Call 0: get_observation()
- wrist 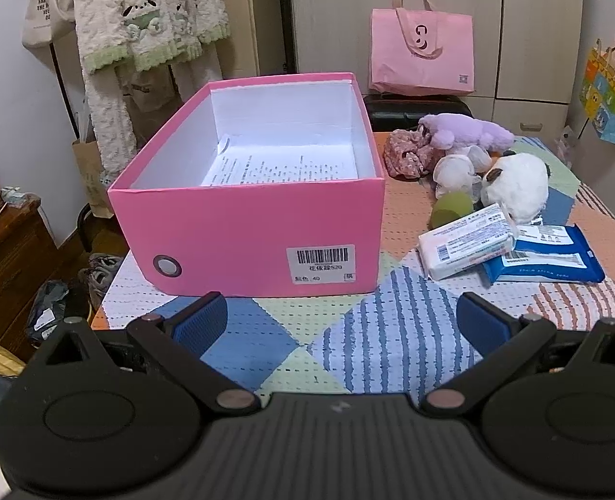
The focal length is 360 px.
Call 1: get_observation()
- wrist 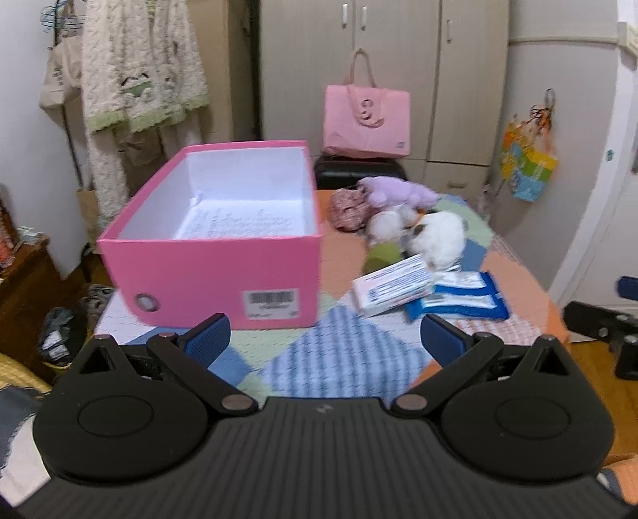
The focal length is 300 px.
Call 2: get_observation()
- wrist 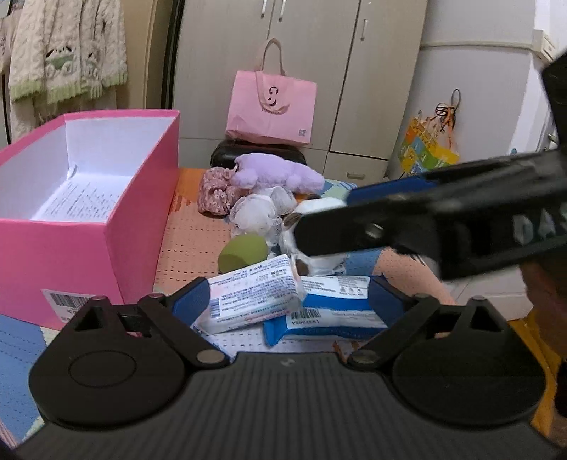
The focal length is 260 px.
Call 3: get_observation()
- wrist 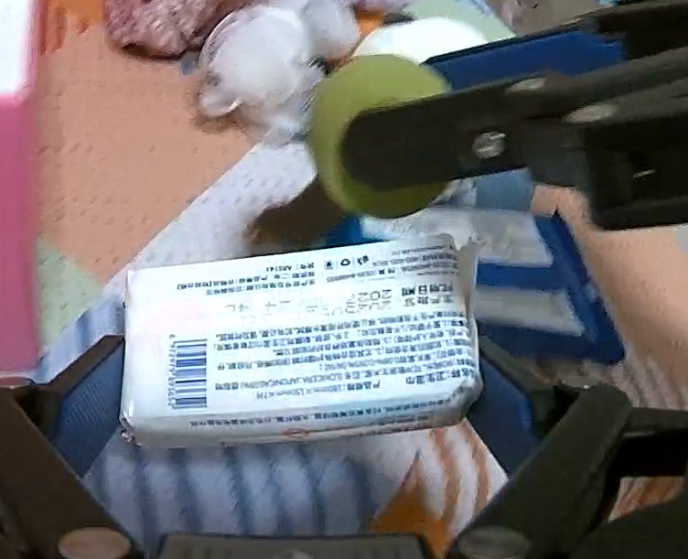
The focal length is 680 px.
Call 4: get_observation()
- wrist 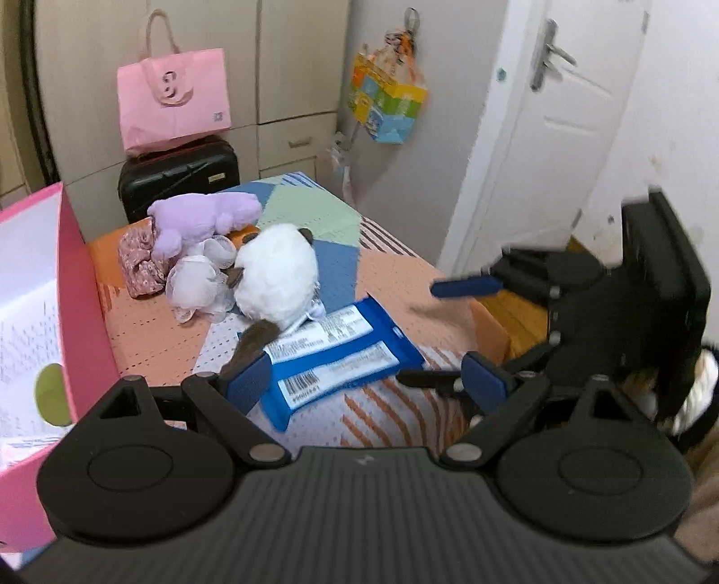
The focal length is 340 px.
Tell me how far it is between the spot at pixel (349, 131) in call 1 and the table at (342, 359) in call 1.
~90.2 cm
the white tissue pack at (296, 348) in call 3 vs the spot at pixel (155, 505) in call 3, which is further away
The spot at pixel (155, 505) in call 3
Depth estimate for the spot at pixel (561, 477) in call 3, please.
~7.8 cm
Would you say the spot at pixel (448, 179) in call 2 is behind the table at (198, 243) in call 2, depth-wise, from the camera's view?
Nope
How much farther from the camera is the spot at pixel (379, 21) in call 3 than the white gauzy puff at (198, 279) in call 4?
7.3 cm
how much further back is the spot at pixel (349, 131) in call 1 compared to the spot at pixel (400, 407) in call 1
~93.7 cm
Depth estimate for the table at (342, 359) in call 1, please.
~25.5 cm
